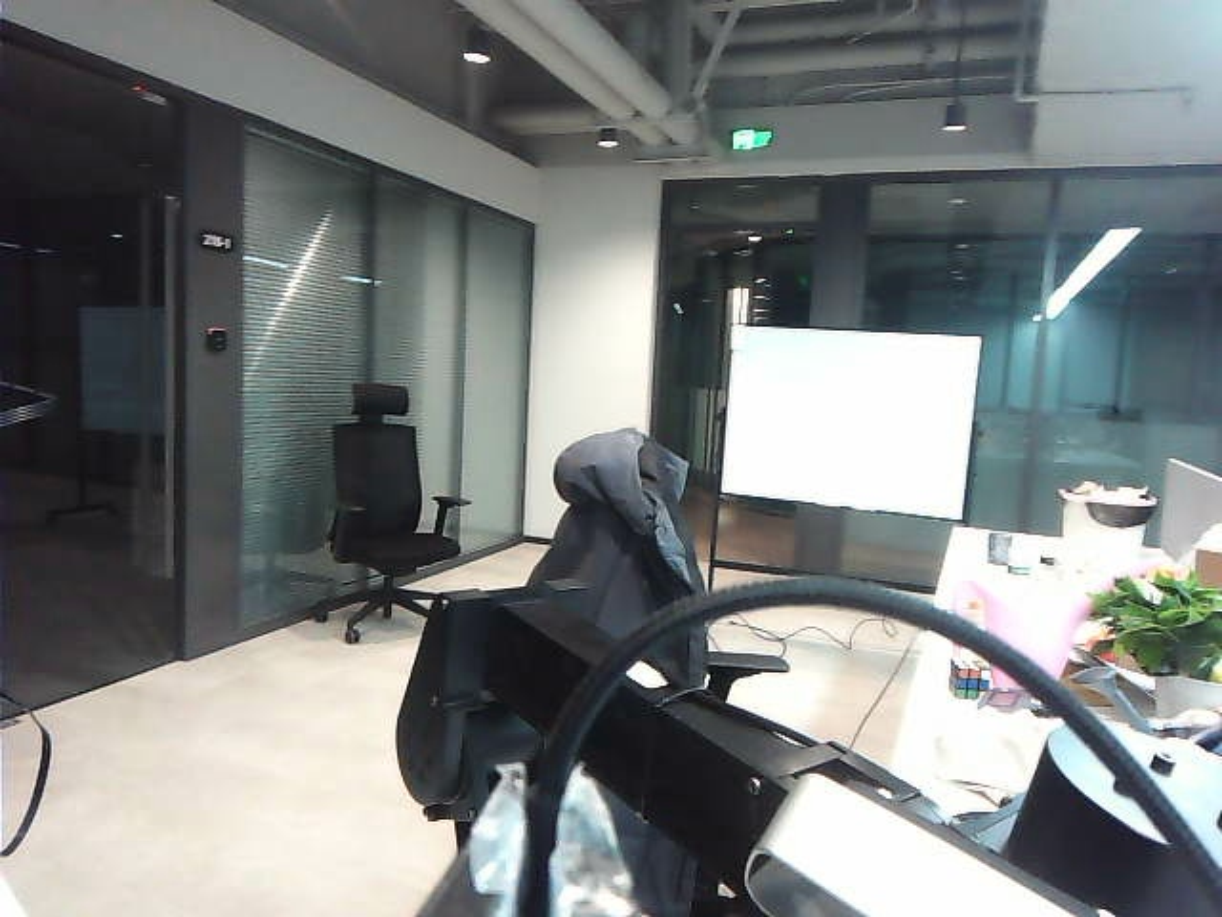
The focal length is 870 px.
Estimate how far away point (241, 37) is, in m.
3.125
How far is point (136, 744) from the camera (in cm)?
244.1
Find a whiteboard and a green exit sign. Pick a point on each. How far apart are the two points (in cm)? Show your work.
Whiteboard: pixel (842, 419), depth ≈ 296.2 cm
Green exit sign: pixel (745, 138), depth ≈ 450.3 cm
Difference in the image plane ≈ 152.0 cm
Depth difference = 450.3 - 296.2 = 154.1 cm
Distance = √(difference in the image plane² + depth difference²) = √(152.0² + 154.1²) = 216.5 cm
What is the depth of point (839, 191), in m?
4.515
